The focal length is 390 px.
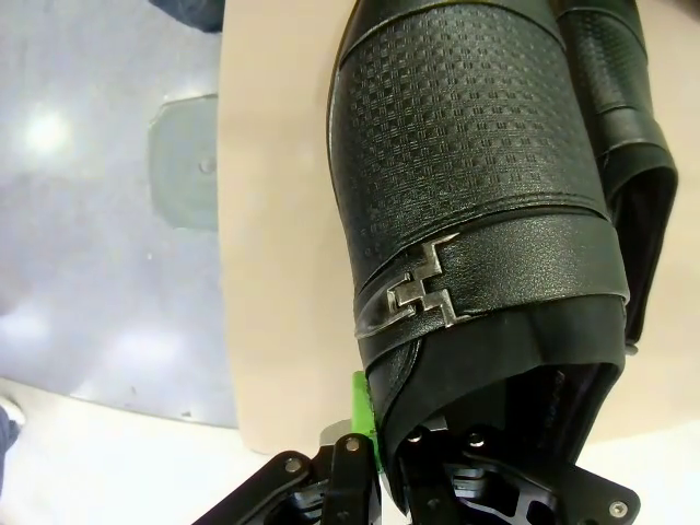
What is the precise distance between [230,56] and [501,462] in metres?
0.26

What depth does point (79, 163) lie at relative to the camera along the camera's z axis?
3.379 ft

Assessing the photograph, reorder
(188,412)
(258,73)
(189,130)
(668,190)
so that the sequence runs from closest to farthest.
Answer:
1. (668,190)
2. (258,73)
3. (189,130)
4. (188,412)

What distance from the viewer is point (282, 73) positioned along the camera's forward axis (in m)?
0.22

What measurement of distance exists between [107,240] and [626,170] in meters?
1.38

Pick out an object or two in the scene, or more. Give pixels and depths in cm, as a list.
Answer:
- buckle (421, 289): 9.9 cm

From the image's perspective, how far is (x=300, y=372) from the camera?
0.31 m

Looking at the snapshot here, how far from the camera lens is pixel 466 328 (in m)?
0.09

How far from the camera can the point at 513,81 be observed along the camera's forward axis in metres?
0.10

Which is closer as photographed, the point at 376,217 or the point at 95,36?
the point at 376,217

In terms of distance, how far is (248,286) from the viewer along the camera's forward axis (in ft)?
0.91

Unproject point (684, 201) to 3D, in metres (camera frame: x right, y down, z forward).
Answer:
(0.283, -0.071, 0.254)

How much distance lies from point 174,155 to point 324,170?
1.871 feet

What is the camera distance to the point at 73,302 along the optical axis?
1.23 metres

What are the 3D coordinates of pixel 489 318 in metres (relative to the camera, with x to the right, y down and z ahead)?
(0.032, 0.008, 0.091)

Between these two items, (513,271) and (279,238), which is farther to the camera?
(279,238)

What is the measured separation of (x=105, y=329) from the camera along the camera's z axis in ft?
4.17

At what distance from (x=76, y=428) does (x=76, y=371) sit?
33.1 centimetres
